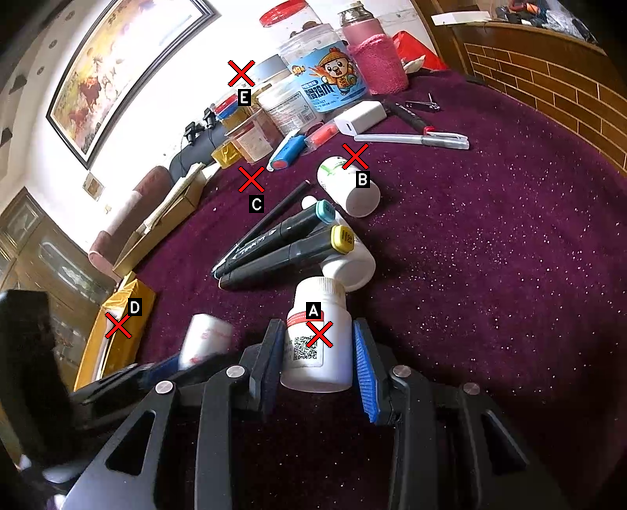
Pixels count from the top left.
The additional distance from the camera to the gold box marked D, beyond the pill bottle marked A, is 13.1 cm.
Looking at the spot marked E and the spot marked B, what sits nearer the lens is the spot marked B.
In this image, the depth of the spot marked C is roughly 37.5 cm.
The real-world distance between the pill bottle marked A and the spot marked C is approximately 33.9 cm.
